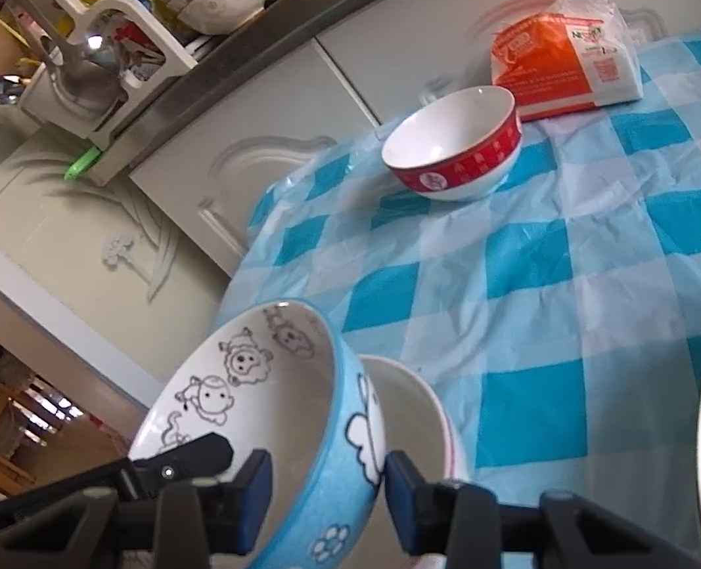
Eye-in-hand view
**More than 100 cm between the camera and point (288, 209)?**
no

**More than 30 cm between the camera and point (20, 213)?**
yes

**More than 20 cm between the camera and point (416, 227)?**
yes

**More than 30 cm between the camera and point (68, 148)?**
yes

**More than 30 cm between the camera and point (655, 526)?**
no

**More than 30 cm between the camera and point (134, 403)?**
yes

